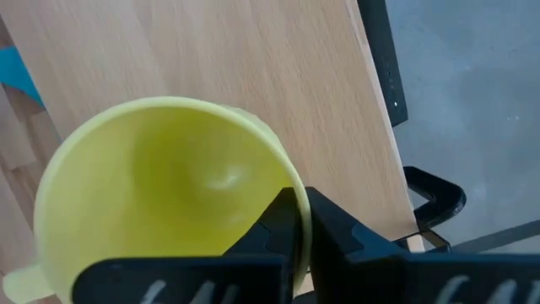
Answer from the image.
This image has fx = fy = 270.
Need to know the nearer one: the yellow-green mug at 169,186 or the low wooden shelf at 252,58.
the yellow-green mug
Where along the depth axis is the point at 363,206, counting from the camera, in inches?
7.3 in
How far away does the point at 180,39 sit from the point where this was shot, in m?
0.173 m
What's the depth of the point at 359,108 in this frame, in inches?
7.0 in
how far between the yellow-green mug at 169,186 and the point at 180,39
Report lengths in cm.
9.7 cm
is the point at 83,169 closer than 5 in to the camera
yep
